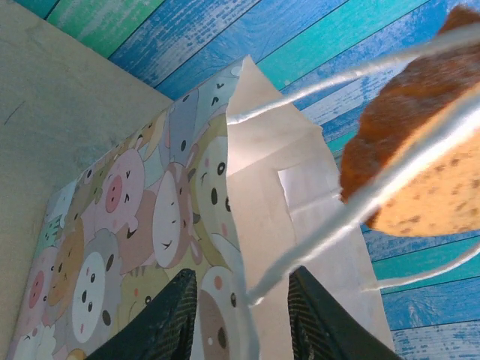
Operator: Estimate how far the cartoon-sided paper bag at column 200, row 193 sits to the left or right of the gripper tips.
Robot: Approximately 1.9 cm to the left.
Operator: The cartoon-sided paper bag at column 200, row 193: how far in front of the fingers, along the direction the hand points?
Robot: Estimated 4.6 cm.
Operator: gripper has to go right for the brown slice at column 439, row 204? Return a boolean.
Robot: True
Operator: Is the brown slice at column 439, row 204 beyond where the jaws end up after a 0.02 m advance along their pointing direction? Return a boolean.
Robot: True
